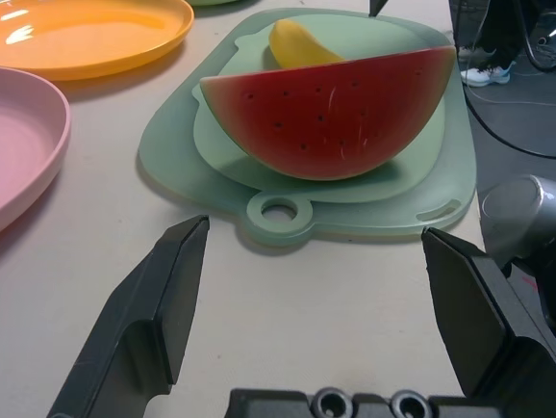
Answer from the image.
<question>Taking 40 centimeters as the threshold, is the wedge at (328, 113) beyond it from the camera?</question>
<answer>Nope.</answer>
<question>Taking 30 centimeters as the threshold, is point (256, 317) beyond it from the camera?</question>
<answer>Nope.</answer>
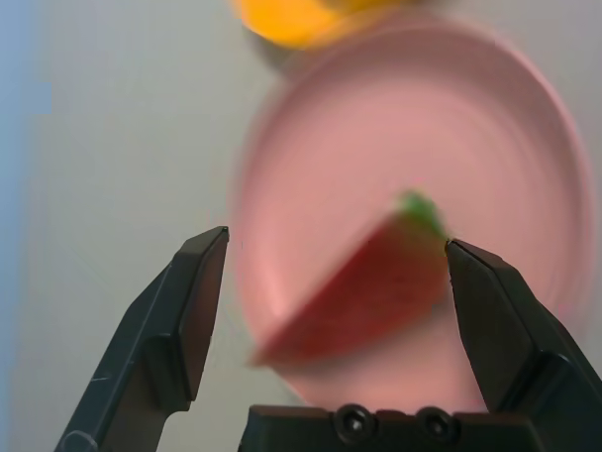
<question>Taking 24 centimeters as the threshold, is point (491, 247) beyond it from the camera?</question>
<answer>Nope.</answer>
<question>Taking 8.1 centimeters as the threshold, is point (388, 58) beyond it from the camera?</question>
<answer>Yep.</answer>
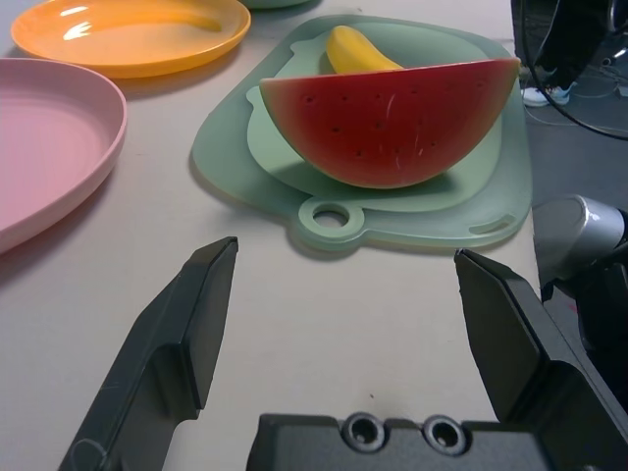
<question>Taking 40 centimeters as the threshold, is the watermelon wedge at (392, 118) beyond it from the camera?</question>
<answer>Nope.</answer>
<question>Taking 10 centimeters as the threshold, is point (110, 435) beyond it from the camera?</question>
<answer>Nope.</answer>
